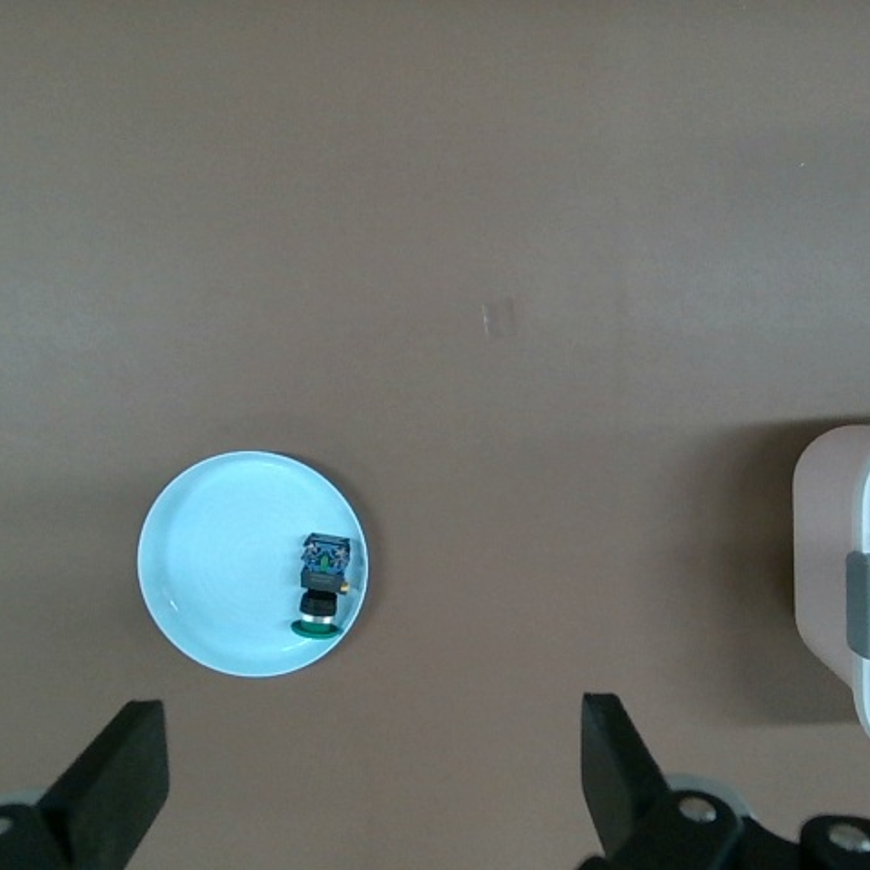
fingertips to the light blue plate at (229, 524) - 43cm
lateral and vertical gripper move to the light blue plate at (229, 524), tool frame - left 15cm, down 4cm
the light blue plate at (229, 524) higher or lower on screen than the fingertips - higher
